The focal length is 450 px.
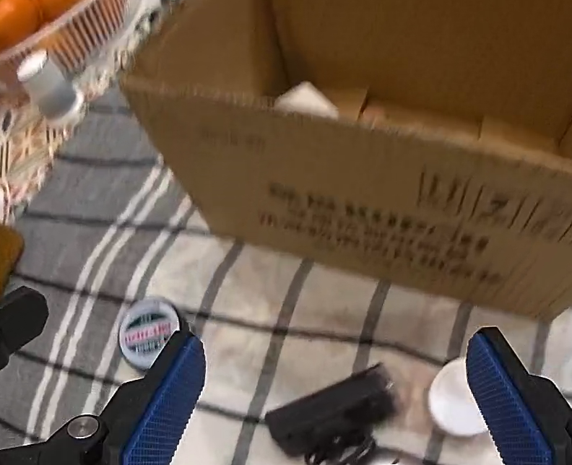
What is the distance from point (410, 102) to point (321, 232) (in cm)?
14.7

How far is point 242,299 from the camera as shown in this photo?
283mm

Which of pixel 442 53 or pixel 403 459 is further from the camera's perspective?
pixel 442 53

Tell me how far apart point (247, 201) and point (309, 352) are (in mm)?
98

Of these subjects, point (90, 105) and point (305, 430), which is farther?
point (90, 105)

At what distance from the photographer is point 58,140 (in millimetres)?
403

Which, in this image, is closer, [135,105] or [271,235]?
[135,105]

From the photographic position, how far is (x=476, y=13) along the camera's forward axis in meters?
0.223

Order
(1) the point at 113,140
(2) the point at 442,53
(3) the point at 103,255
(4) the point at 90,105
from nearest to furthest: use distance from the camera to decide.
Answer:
(2) the point at 442,53
(3) the point at 103,255
(1) the point at 113,140
(4) the point at 90,105

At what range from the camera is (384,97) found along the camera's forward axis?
32.1cm

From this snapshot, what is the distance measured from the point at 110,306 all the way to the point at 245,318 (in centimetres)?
10.3

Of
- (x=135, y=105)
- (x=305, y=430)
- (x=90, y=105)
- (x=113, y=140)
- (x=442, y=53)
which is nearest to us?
(x=135, y=105)

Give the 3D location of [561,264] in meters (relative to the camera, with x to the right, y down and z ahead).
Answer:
(0.117, 0.015, 0.164)

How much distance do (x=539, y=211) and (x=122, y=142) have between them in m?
0.342

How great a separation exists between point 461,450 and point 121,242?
0.271 metres

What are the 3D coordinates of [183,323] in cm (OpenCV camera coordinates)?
(-6.5, 5.7, 27.1)

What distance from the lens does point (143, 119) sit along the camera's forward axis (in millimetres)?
197

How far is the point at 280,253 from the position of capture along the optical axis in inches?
11.56

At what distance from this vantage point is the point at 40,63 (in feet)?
1.179

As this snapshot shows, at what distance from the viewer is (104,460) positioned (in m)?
0.070

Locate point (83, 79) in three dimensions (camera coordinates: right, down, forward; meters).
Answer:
(-0.231, -0.167, 0.443)

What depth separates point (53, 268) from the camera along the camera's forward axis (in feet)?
1.070

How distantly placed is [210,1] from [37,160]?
0.279 metres
